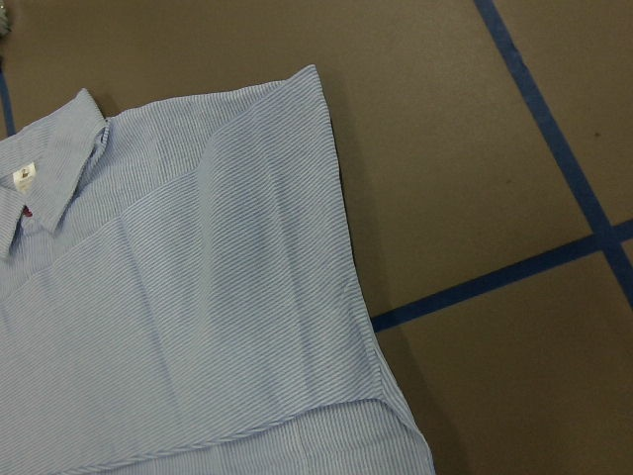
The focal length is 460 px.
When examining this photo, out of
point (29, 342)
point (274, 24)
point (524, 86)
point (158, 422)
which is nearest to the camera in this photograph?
point (524, 86)

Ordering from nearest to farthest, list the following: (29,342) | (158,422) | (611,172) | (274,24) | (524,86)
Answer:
(611,172)
(524,86)
(158,422)
(274,24)
(29,342)

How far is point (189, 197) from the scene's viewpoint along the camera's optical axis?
0.349m

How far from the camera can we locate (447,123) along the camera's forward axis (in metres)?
0.295

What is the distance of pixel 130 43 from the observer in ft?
1.280

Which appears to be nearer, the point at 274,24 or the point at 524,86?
the point at 524,86

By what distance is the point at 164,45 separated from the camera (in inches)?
14.89

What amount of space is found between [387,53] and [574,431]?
0.850ft

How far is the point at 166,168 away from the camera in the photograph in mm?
361

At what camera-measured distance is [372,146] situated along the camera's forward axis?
1.016 ft

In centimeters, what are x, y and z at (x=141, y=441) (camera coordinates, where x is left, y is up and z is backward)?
(12.3, -14.4, -31.9)

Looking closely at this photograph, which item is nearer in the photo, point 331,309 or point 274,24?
point 331,309

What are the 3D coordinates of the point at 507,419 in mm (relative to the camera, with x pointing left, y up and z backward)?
(-108, -104, -261)

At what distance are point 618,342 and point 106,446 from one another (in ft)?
1.119

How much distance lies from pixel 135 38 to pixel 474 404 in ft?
1.258

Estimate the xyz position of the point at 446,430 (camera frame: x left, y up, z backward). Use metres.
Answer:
(-0.076, -0.115, -0.270)

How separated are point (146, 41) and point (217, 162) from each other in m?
0.135

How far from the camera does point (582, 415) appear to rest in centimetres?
24.9

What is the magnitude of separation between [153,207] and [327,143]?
0.484 feet

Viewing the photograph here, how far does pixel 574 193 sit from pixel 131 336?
0.313 metres

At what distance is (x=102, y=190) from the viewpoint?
378mm

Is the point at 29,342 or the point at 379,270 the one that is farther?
the point at 29,342

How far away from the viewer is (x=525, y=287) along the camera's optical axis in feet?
0.877
